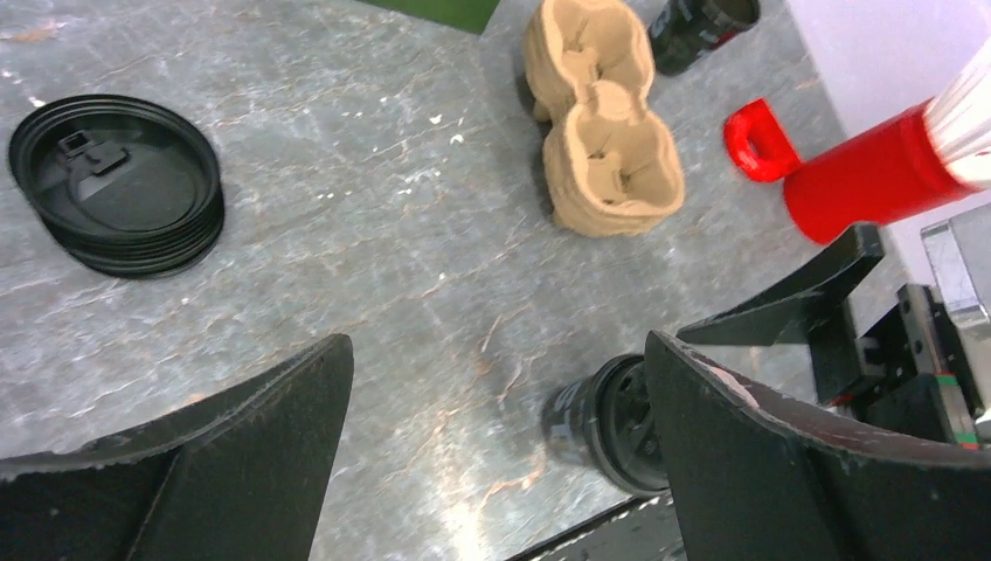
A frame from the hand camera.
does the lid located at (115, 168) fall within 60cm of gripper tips Yes.
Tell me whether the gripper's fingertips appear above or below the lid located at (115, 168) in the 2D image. Below.
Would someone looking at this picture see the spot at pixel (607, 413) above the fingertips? No.
